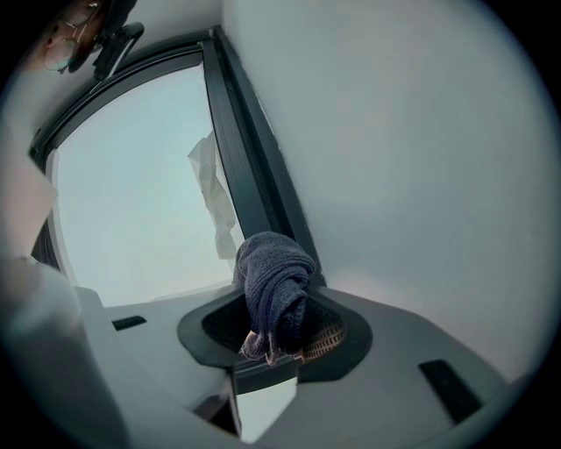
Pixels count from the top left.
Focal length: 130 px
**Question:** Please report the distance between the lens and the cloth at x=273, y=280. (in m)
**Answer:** 0.083 metres.

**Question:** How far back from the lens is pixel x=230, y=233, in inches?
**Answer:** 9.2 inches.

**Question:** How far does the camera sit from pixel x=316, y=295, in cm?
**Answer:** 7.9 centimetres.

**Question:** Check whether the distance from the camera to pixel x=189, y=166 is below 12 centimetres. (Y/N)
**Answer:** N.

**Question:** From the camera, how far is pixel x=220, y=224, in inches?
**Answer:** 9.4 inches.

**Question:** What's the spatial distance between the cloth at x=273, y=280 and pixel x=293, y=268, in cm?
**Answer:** 1.5 centimetres.

